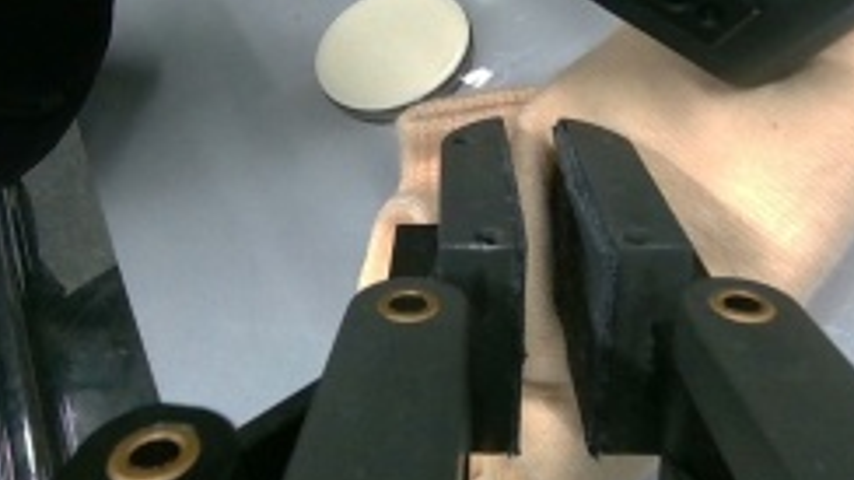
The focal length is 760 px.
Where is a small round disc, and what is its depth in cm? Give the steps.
Position in the image: (393, 50)
Opposite edges: (319, 85), (468, 15)
Size in pixels = √((468 - 319)² + (85 - 15)²) = 165 px
True size ≈ 3.6 cm
Distance = focal length × true size / size in pixels = 760 × 3.6 / 165 = 16.6 cm
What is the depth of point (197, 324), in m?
0.14
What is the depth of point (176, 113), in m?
0.18
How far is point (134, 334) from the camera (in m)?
0.15
